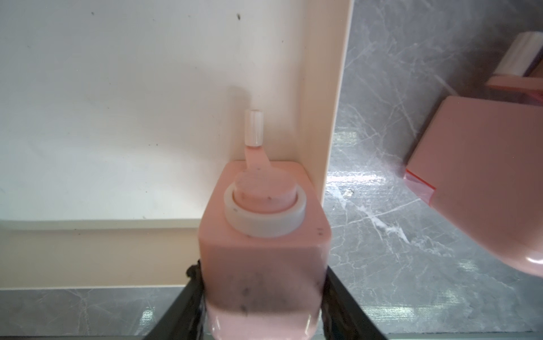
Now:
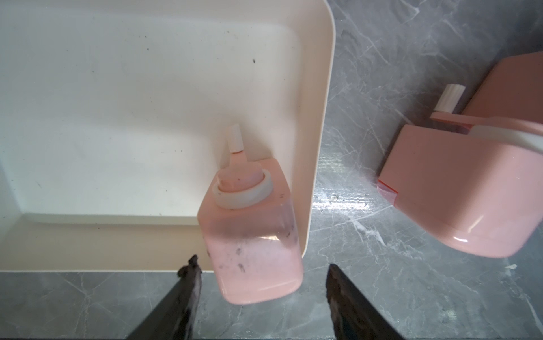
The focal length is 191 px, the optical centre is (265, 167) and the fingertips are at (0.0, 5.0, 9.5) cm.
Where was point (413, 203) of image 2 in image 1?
[458, 204]
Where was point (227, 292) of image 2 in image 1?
[221, 332]
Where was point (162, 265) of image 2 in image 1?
[155, 276]
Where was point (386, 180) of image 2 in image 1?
[418, 172]
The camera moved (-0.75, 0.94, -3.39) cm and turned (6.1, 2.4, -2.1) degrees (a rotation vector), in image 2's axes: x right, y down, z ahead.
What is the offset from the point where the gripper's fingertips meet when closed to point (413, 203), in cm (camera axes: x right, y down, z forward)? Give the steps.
Match in image 1: (458, 204)
Lens distortion: small
Without the rotation = (458, 204) rotated by (-6.1, -2.4, 2.1) degrees = (446, 231)
Parallax in x = 446 − 413 = 33 px
Pixels from centre = 446 − 265 = 181 px
Depth = (focal length × move right − pixels from centre × move ahead) ÷ parallax = (191 × (-0.75) − 181 × (-3.39)) ÷ 33 = (-143.25 − (-613.59)) ÷ 33 = 470.34 ÷ 33 = 14.3 cm
Right of the camera = (x − centre x) × depth ÷ focal length = (413 − 265) × 14.3 ÷ 191 = 11.1 cm
Down from the camera = (y − centre y) × depth ÷ focal length = (203 − 167) × 14.3 ÷ 191 = 2.7 cm
Offset = (right, down, depth) − fingertips = (11.1, 2.7, 14.3) − (0.0, 5.0, 9.5) = (11.1, -2.3, 4.8) cm
Would the fingertips close on that exact spot? no
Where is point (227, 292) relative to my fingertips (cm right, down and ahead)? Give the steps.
Match in image 1: (221, 332)
Lens distortion: small
Without the rotation = (221, 332) rotated by (-6.1, -2.4, 2.1) degrees = (200, 372)
Parallax in y = 372 − 292 = 80 px
Pixels from centre = 372 − 167 = 205 px
Depth = (focal length × move down − pixels from centre × move ahead) ÷ parallax = (191 × 0.94 − 205 × (-3.39)) ÷ 80 = (179.54 − (-694.95)) ÷ 80 = 874.49 ÷ 80 = 10.9 cm
Right of the camera ≈ -2.2 cm
Down from the camera ≈ 6.7 cm
Offset = (right, down, depth) − fingertips = (-2.2, 6.7, 10.9) − (0.0, 5.0, 9.5) = (-2.2, 1.7, 1.4) cm
Would the fingertips close on that exact spot? no
